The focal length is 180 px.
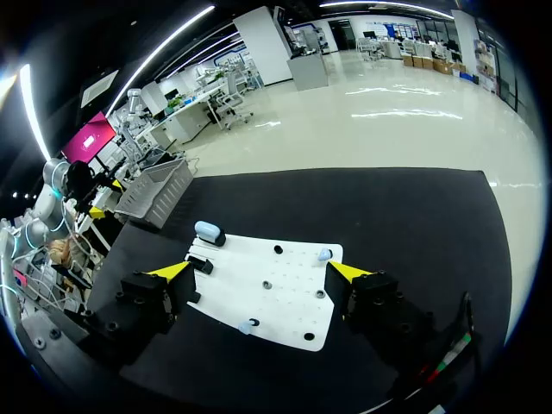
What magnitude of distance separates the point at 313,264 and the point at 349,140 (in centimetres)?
176.5

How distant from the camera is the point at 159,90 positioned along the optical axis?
4.448m

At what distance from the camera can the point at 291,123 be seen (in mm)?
2361

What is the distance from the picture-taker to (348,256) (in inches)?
9.38

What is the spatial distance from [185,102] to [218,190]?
4.219m

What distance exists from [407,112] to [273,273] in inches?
102.76

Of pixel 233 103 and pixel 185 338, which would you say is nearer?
pixel 185 338

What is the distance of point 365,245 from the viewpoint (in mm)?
238

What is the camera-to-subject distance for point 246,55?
14.475 ft

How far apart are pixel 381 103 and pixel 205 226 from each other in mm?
2844

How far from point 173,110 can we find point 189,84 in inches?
100.69

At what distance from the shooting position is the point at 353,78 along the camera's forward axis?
9.952 feet

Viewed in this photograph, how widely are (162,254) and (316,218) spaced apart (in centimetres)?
36.3

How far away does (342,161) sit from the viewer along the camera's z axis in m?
1.497

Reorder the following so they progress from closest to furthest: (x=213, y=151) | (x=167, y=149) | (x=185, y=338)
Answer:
(x=185, y=338) < (x=213, y=151) < (x=167, y=149)

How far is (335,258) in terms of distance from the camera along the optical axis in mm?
242

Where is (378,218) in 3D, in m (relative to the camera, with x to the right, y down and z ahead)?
(0.183, 0.028, 0.256)

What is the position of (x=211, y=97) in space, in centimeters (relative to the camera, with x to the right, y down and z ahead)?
(-108.1, -208.1, 313.8)

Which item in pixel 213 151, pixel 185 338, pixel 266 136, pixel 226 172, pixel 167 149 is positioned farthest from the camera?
pixel 167 149

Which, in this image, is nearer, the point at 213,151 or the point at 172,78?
the point at 213,151

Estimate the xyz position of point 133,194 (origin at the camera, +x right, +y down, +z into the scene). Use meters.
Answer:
(-0.569, -0.029, 0.637)

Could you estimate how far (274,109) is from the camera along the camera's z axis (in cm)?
301.8

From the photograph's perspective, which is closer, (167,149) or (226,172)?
(226,172)
